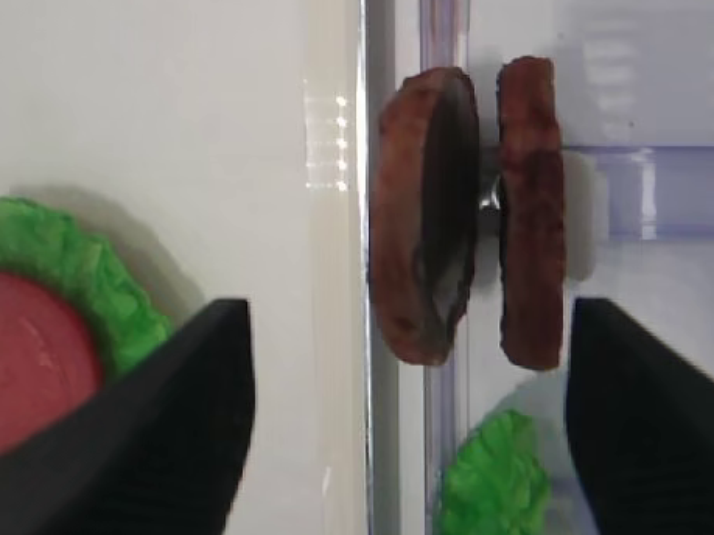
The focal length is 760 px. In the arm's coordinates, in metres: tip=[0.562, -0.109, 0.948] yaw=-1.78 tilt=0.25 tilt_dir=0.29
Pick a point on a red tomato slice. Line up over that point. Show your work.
Red tomato slice: at (5, 360)
Where the gripper would land: (445, 236)
Offset right in the image ≈ -0.157 m
Offset up in the image ≈ -0.059 m
Image right, in the arm's axes = (cos(yaw), sin(yaw)) = (cos(-1.78), sin(-1.78)) = (-0.208, -0.978)
Image up, in the arm's axes = (-sin(yaw), cos(yaw)) = (0.978, -0.208)
Move = offset right × image right + offset up × image up = -0.157 × (-0.208, -0.978) + (-0.059) × (0.978, -0.208) = (-0.025, 0.166) m
Target = tip + move = (0.562, -0.109) + (-0.025, 0.166) = (0.537, 0.057) m
Length of the move = √((-0.025)² + 0.166²) = 0.168 m
Already lined up (within 0.02 m)? 0.168 ≥ 0.02, so no
